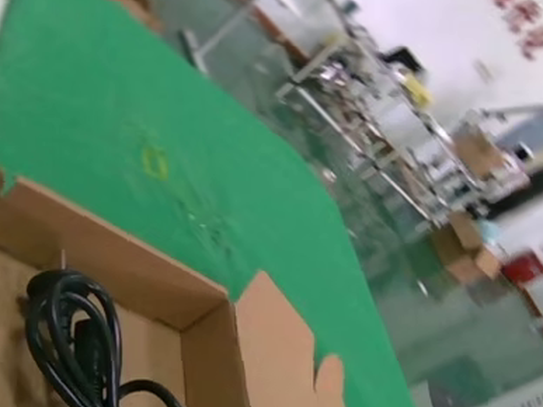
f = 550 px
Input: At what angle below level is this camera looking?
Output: approx. 21 degrees
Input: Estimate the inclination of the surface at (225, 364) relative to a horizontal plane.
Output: approx. 83 degrees
